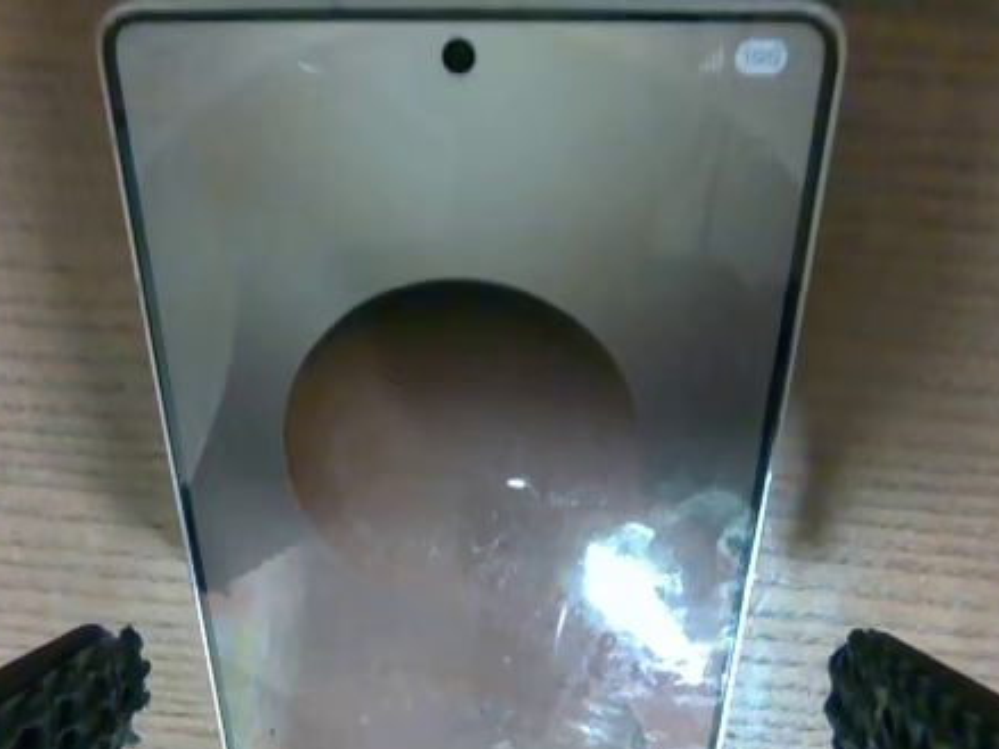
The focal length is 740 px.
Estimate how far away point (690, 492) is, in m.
0.100
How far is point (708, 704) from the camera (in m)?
0.113
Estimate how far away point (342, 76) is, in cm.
8.2
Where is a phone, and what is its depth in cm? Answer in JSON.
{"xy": [472, 203], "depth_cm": 8.6}
